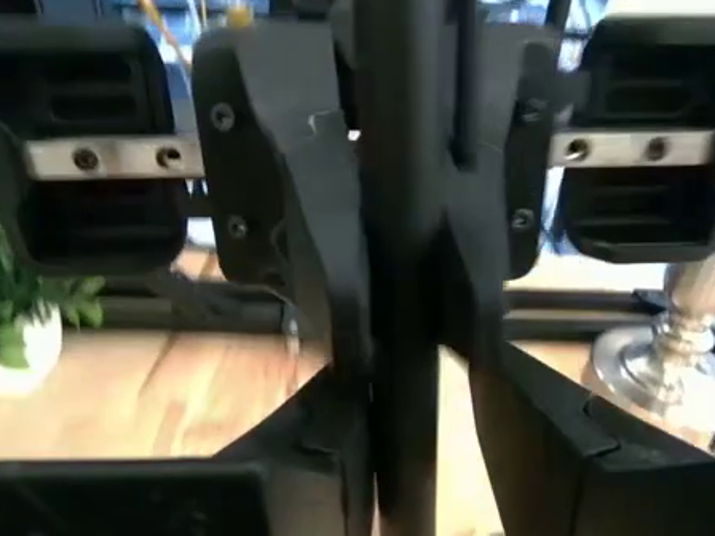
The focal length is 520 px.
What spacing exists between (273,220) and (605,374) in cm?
39.8

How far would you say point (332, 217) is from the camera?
0.311 feet

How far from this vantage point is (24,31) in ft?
0.37

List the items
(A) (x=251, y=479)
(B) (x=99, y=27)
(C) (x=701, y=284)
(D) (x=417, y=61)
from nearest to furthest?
(A) (x=251, y=479) → (D) (x=417, y=61) → (B) (x=99, y=27) → (C) (x=701, y=284)

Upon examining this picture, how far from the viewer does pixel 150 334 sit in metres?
0.50

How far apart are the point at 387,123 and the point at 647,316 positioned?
553 mm

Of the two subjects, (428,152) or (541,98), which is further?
(541,98)

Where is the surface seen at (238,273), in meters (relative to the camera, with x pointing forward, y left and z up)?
(0.142, 0.032, -0.001)

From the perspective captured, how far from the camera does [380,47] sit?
79mm

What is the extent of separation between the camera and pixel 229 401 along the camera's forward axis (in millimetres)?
436

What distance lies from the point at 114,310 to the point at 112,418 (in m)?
0.13

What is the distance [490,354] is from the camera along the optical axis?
3.42 inches

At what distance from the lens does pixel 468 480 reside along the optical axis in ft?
1.24

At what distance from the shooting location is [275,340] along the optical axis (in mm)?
505

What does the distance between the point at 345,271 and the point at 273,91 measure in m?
0.05

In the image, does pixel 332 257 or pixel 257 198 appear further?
pixel 257 198

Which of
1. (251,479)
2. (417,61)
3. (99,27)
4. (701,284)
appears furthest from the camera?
(701,284)

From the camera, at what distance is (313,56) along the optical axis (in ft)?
0.39

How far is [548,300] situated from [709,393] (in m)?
0.18

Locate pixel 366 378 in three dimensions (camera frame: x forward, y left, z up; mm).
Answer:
(84, -2, -18)

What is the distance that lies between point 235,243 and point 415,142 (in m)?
0.07

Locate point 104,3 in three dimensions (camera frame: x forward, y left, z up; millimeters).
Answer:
(2738, 1307, 1368)

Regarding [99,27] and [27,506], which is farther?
[99,27]
